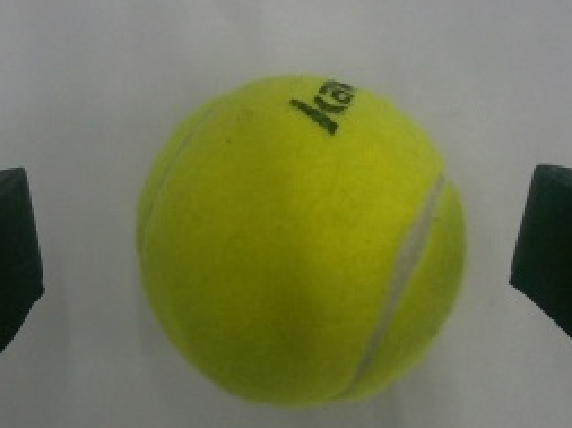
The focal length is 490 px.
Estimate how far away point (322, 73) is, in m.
0.14
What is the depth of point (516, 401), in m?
0.14
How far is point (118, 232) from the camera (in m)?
0.14
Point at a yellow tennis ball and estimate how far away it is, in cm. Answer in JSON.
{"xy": [301, 238], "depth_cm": 7.5}
